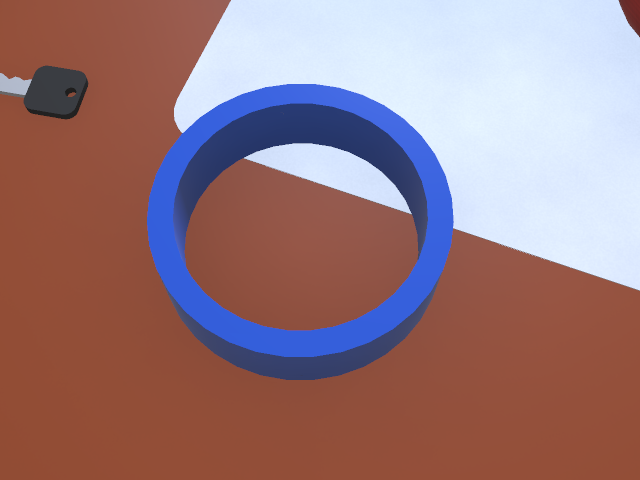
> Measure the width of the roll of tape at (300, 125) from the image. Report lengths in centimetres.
Looks like 9.0 centimeters.
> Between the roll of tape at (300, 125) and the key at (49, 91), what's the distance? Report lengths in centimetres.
Somewhere around 9.1 centimeters.
